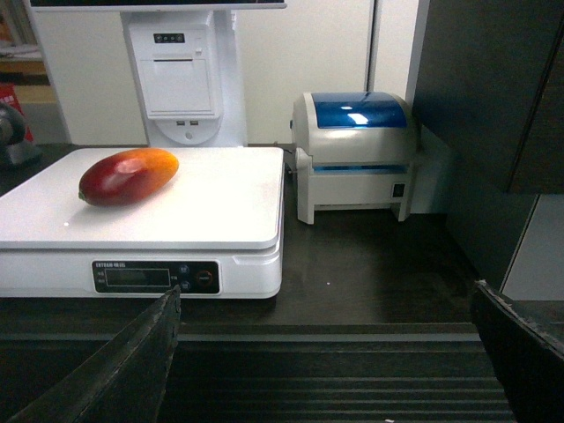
pixel <182, 145> vs pixel <209, 35> nearer camera ... pixel <209, 35>
viewer distance to pixel <273, 176> ... 494 millimeters
camera-to-pixel <132, 286> distance ... 371 millimeters
pixel <211, 365> depth value ... 398 millimeters
camera depth of pixel <351, 390> ... 420 millimeters
depth of pixel <154, 163> ... 418 millimeters
direct distance pixel <154, 163>–pixel <273, 176> ... 157 millimeters
